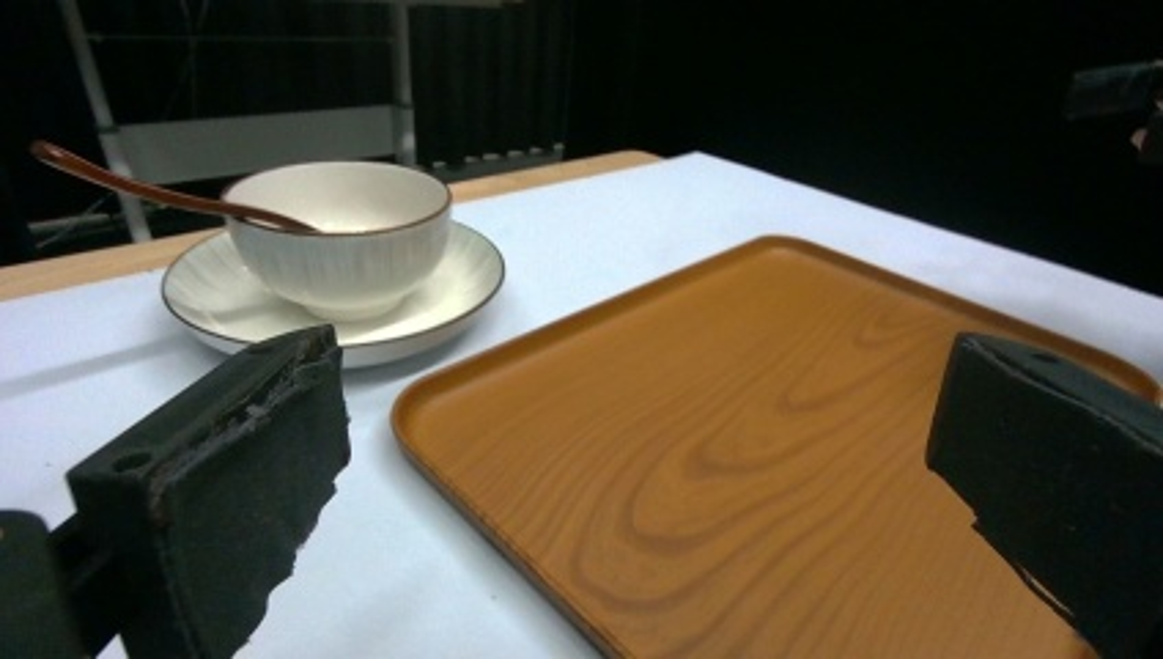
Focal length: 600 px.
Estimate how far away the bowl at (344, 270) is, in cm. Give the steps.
Actual size ≈ 10.1 cm
Edge pixels: (234, 241), (445, 241)
Apparent size = 445 − 234 = 211 px
Depth = focal length × actual size / apparent size = 600 × 10.1 / 211 = 28.7 cm
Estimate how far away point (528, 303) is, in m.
0.38
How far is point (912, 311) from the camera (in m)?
0.42
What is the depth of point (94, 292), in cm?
34.8
